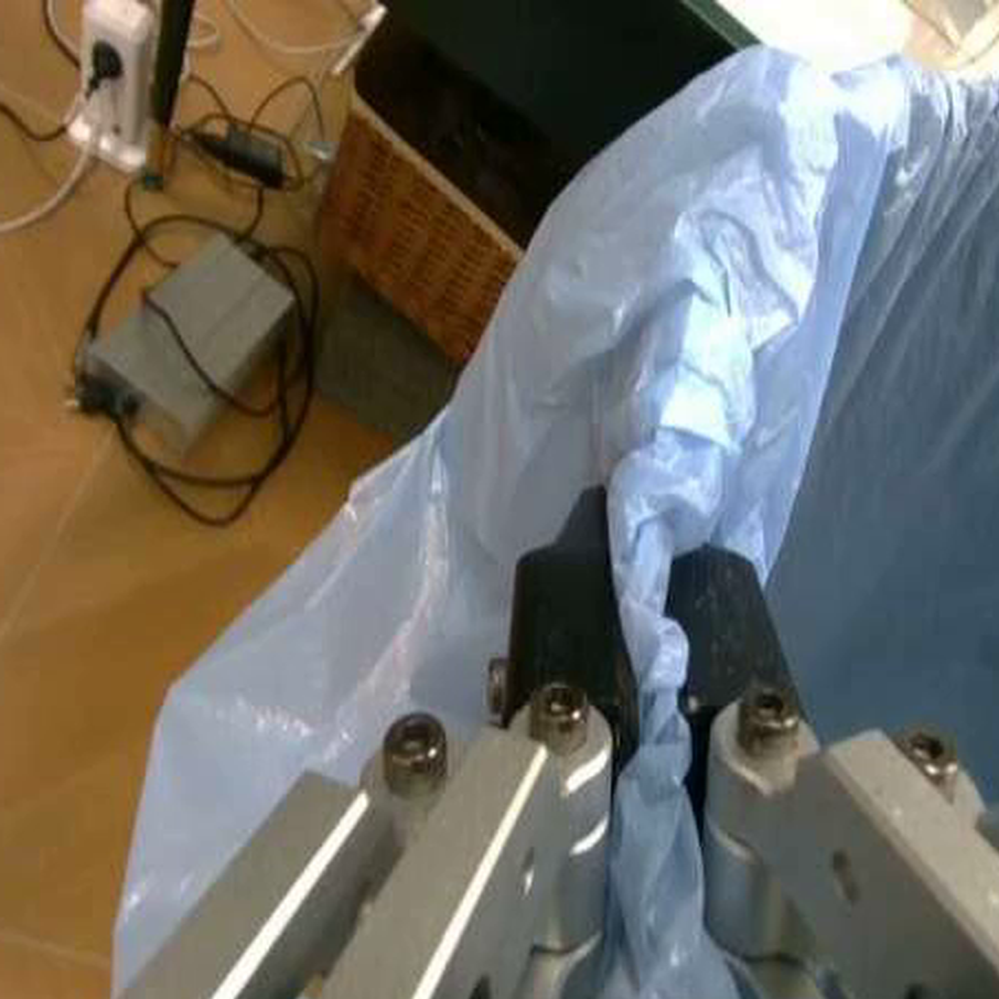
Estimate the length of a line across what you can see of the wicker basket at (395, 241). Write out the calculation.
True size: about 16.6 cm
Edges: (363, 276), (451, 183)
Size in pixels = sqrt((451 - 363)^2 + (276 - 183)^2) = 128 px
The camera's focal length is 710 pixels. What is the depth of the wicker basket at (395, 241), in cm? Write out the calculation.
Depth = focal length * true size / size in pixels = 710 * 16.6 / 128 = 92.1 cm
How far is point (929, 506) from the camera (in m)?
0.198
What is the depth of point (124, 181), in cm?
98.4
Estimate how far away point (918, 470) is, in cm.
19.2
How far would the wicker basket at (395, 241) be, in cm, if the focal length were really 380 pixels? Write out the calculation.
Depth = focal length * true size / size in pixels = 380 * 16.6 / 128 = 49.3 cm
